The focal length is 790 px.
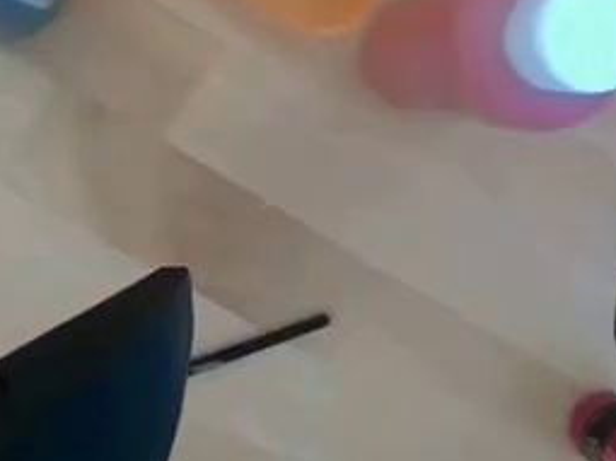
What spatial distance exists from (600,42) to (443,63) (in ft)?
0.169

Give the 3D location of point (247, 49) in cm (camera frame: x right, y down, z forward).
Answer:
(-2.4, -7.5, 31.9)

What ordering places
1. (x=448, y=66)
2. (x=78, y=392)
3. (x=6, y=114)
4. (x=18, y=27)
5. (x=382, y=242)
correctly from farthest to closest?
(x=382, y=242) > (x=6, y=114) > (x=18, y=27) > (x=448, y=66) > (x=78, y=392)

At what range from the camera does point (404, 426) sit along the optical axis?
14.07 inches

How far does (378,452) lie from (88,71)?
0.679ft

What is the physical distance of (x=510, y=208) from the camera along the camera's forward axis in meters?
0.344

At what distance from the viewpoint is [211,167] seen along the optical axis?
327mm

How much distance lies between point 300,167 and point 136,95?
73 millimetres

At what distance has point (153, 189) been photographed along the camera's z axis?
326 millimetres

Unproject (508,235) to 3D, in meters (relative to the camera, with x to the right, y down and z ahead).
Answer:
(0.089, 0.002, 0.346)

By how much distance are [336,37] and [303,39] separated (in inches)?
0.56

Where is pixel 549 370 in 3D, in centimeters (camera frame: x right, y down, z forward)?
(11.1, 6.4, 36.0)

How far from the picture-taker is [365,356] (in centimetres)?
34.9

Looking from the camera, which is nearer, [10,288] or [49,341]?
[49,341]

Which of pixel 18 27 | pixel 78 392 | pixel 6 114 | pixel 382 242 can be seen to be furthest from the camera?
pixel 382 242

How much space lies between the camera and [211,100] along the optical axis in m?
0.322

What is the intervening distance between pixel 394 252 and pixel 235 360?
8.3cm

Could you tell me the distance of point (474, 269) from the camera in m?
0.347

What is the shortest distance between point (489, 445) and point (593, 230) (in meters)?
0.109

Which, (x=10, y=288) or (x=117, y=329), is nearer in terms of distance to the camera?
(x=117, y=329)

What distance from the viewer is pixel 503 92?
18.8 cm

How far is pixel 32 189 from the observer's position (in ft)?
1.054

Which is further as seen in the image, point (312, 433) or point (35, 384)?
point (312, 433)
